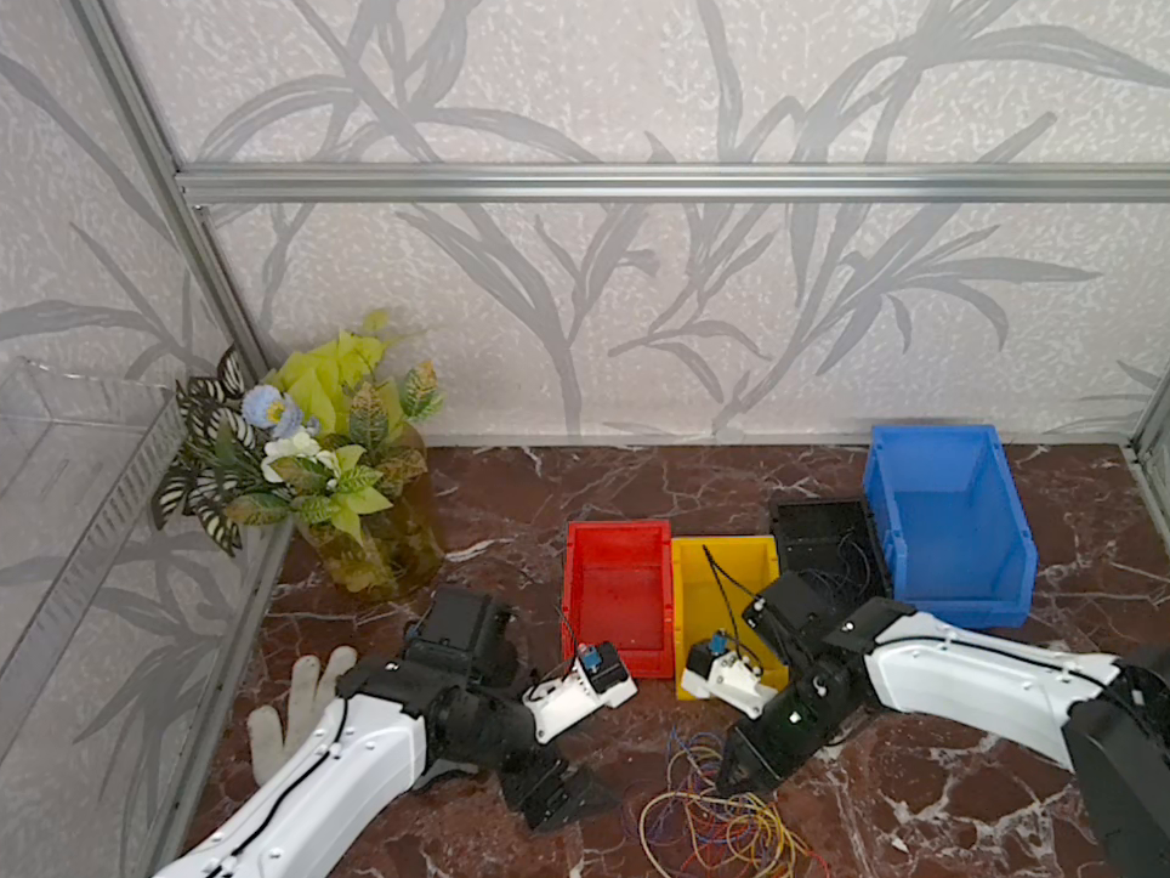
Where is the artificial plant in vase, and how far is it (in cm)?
(322, 442), 91.3 cm
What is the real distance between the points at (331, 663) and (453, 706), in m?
0.450
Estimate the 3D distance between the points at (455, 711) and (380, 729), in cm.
7.1
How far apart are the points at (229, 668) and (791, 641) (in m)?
0.708
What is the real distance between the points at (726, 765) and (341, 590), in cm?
52.8
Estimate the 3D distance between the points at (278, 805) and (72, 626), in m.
0.297
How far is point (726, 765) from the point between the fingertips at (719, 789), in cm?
3.6
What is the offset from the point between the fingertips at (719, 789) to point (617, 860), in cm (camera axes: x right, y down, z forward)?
-10.0, 7.1, 0.7
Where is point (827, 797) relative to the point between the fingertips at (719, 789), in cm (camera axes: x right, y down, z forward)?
11.2, 2.1, 4.6
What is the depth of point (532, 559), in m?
1.112
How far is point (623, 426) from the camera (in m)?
1.257
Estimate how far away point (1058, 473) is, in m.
1.203
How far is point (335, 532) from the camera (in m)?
0.910
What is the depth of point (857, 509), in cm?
106.7
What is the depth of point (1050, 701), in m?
0.536
